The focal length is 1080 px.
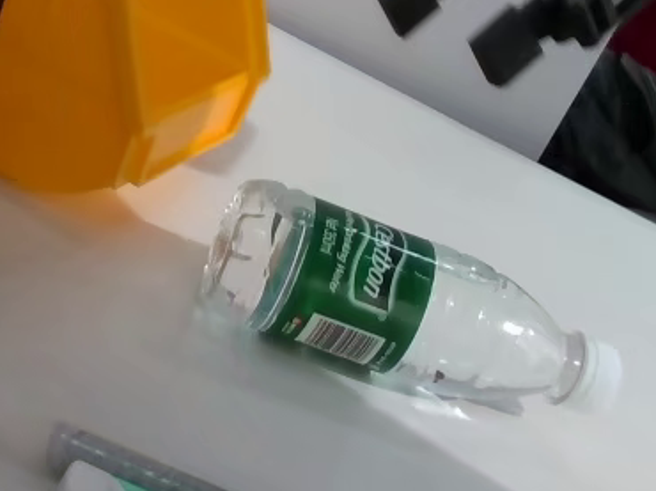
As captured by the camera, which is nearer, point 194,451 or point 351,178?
point 194,451

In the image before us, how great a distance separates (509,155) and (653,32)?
1.454 metres

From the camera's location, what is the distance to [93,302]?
0.411 meters

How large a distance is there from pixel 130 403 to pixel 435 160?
1.310ft

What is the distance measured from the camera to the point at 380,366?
1.385ft

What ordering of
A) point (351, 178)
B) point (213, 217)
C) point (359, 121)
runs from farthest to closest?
1. point (359, 121)
2. point (351, 178)
3. point (213, 217)

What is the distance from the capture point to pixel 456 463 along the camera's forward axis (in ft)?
1.408

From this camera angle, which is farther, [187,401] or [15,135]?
[15,135]

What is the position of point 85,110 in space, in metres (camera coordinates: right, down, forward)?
(-0.096, -0.054, 0.425)

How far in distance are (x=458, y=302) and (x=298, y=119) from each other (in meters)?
0.291

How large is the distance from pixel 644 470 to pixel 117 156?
26.7 centimetres

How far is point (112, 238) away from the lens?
1.507 feet

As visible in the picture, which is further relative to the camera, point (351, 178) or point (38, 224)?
point (351, 178)

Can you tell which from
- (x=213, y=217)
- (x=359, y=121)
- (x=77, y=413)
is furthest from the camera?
(x=359, y=121)

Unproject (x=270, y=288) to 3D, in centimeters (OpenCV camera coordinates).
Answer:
(-2.1, 1.6, 40.0)

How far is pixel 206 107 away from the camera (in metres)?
0.483

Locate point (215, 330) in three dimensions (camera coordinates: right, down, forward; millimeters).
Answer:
(-45, 34, 432)

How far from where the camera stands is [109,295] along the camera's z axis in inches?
16.57

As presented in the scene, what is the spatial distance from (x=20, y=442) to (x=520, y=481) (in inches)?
8.01

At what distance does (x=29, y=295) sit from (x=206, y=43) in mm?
187

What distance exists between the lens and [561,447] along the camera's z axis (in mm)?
475

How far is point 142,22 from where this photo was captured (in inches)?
21.09

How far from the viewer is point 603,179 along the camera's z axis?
1.977m
